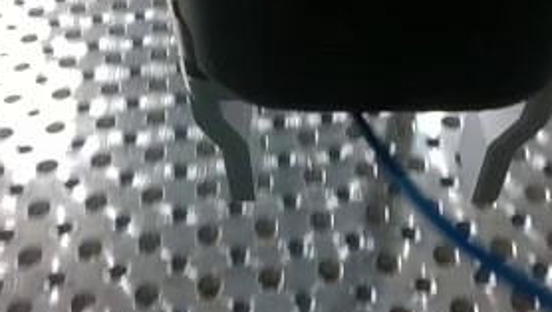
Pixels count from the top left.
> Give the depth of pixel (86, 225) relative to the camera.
22.2 centimeters
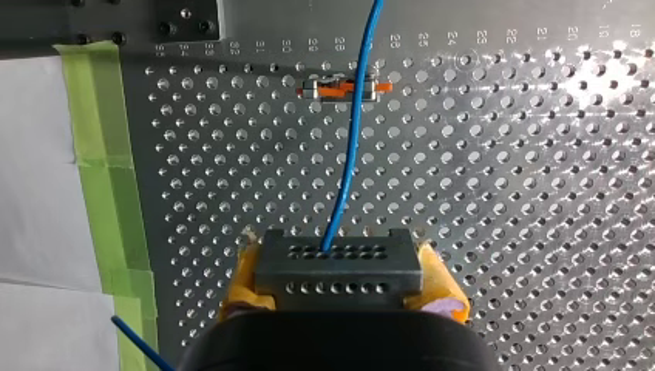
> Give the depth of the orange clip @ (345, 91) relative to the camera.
19.4 centimeters
